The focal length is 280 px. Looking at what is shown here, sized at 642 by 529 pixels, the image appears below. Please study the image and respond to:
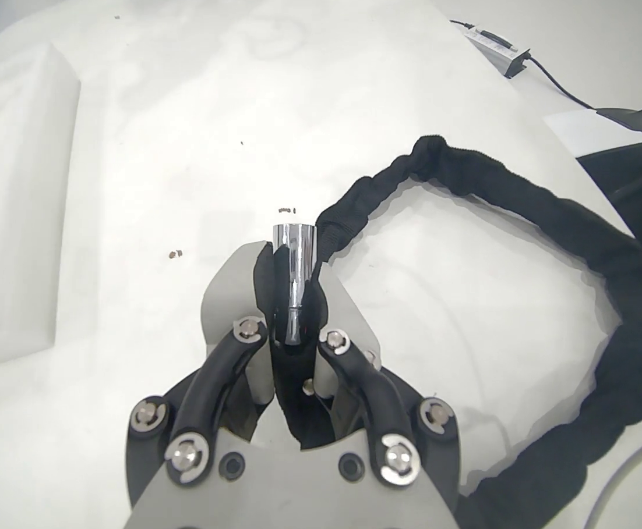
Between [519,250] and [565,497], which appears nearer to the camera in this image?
[565,497]

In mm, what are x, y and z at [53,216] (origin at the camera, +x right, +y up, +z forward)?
(-200, 36, 185)

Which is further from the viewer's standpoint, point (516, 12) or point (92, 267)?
point (516, 12)

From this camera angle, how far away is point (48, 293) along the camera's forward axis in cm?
16.3

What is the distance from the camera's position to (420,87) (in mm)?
239

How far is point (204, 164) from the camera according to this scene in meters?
0.210

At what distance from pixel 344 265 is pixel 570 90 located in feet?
5.129

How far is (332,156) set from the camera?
0.209 m

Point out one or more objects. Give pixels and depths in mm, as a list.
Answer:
- chrome lock cylinder (295, 249): 112 mm

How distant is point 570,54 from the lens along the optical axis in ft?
4.051

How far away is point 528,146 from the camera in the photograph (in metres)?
0.208

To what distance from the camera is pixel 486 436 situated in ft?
0.430

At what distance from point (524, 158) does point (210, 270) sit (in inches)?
9.06

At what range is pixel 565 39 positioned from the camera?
1284 millimetres

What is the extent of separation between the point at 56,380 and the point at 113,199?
13.2 cm

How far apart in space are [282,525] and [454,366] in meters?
0.122

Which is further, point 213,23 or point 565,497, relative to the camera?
point 213,23

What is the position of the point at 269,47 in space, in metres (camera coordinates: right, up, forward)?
(-0.051, 0.219, 0.273)
